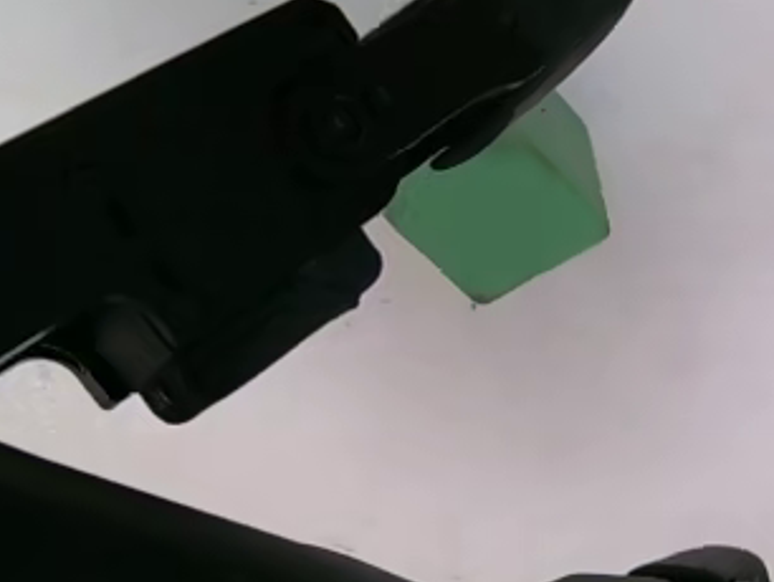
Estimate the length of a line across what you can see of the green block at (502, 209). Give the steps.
True size ≈ 5.8 cm
Edges: (424, 256), (595, 156)
Size in the image = √((595 − 424)² + (256 − 156)²) = 198 px
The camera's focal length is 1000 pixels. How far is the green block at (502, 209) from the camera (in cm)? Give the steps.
Depth = focal length × true size / size in the image = 1000 × 5.8 / 198 = 29.3 cm
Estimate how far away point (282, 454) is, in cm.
43.2
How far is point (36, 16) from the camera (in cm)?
27.9
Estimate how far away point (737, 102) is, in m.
0.312
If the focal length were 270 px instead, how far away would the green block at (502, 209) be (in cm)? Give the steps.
Depth = focal length × true size / size in the image = 270 × 5.8 / 198 = 7.9 cm
